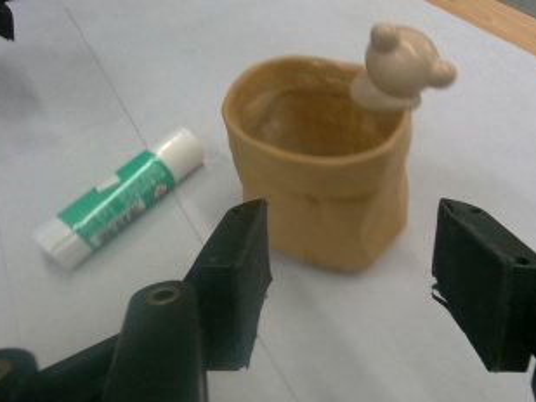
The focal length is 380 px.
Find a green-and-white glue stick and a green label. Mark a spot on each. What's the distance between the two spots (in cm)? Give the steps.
Green-and-white glue stick: at (75, 233), depth ≈ 18.2 cm
Green label: at (111, 205), depth ≈ 19.2 cm
Difference in the image plane ≈ 1.8 cm
Depth difference = 19.2 − 18.2 = 1.0 cm
Distance = √(difference in the image plane² + depth difference²) = √(1.8² + 1.0²) = 2.1 cm
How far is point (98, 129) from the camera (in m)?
0.26
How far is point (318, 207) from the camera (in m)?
0.15
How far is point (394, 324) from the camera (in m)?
0.17
